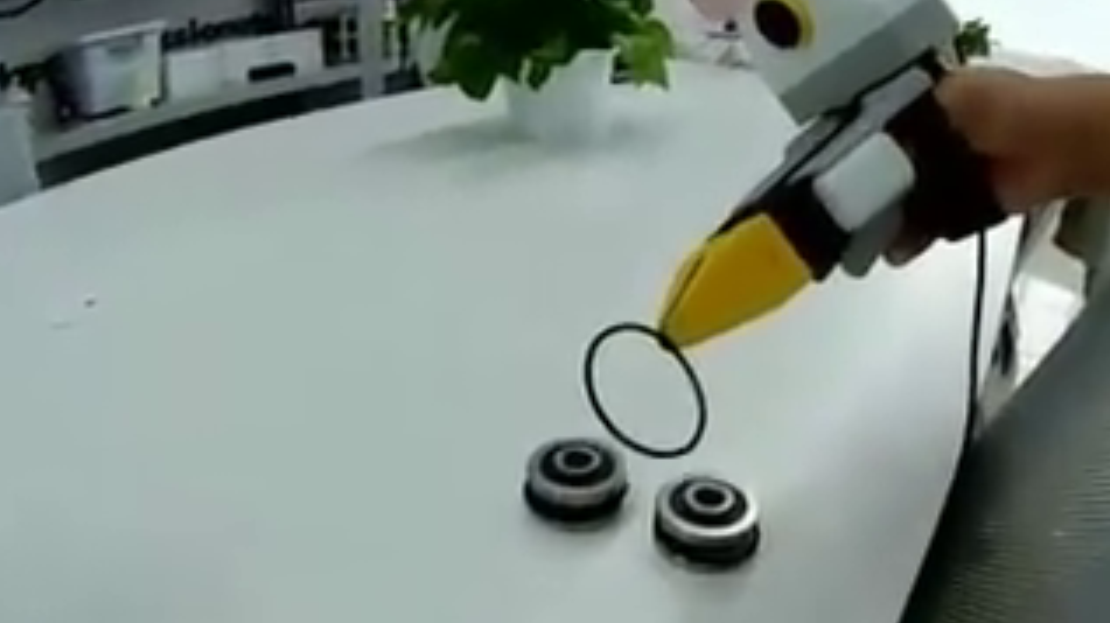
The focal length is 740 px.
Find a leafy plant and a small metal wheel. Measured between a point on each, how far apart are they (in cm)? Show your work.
Leafy plant: pixel (512, 5), depth: about 83.3 cm
Small metal wheel: pixel (576, 477), depth: about 30.2 cm
Gap across the image: about 52.3 cm
Depth gap = 83.3 - 30.2 = 53.1 cm
Straight-line distance = sqrt(gap across the image^2 + depth gap^2) = sqrt(52.3^2 + 53.1^2) = 74.5 cm
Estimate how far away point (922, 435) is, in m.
0.368
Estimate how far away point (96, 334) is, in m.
0.443
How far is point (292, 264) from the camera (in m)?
0.556
